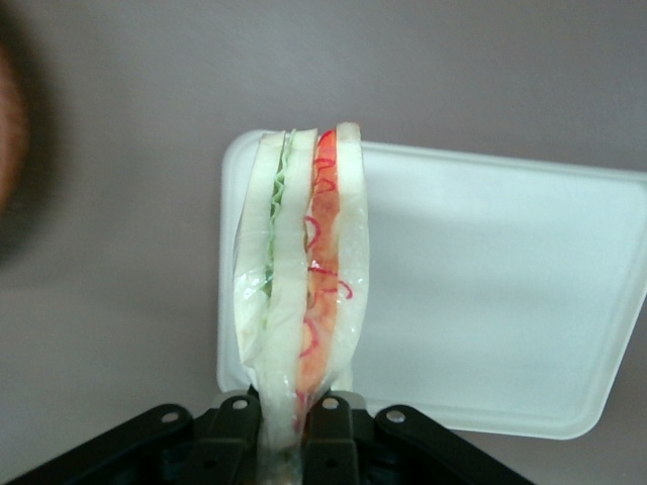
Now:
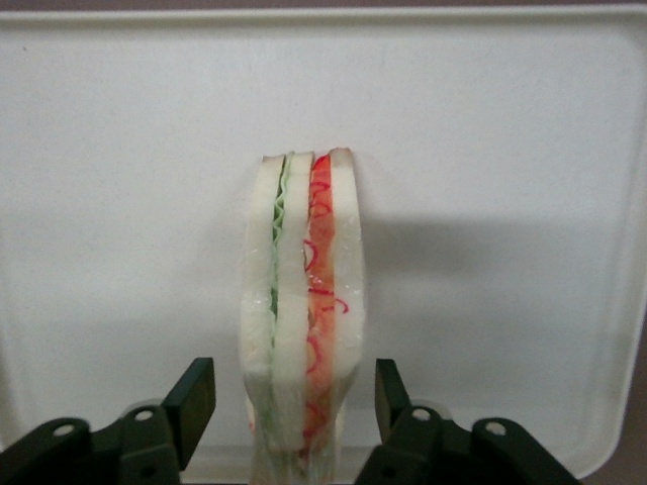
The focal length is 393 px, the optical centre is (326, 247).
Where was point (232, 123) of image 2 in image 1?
[404, 204]
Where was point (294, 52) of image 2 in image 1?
[450, 169]
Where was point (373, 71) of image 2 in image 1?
[494, 185]
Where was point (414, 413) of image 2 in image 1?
on the gripper
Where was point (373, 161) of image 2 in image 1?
[484, 236]
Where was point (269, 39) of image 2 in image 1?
[437, 160]
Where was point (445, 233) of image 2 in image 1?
[518, 282]
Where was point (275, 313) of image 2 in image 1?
moved
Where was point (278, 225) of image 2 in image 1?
moved
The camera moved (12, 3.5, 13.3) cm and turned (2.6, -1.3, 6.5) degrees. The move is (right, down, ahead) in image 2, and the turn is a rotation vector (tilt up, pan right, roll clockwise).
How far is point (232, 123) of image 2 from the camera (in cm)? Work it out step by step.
In image 1: (404, 204)
Lens distortion: small
Without the rotation = (404, 204) rotated by (-2.6, 1.3, -6.5) degrees = (409, 213)
Disparity in x = 409 - 232 = 177 px
Pixels from centre = 409 - 326 = 83 px
Depth = (focal length × move right - pixels from centre × move ahead) / disparity = (393 × 12 - 83 × 13.3) / 177 = (4716 - 1103.9) / 177 = 3612.1 / 177 = 20.4 cm
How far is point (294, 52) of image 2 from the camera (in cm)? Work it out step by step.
In image 1: (450, 169)
Lens distortion: small
Without the rotation = (450, 169) rotated by (-2.6, 1.3, -6.5) degrees = (450, 173)
Disparity in x = 450 - 294 = 156 px
Pixels from centre = 450 - 326 = 124 px
Depth = (focal length × move right - pixels from centre × move ahead) / disparity = (393 × 12 - 124 × 13.3) / 156 = (4716 - 1649.2) / 156 = 3066.8 / 156 = 19.7 cm
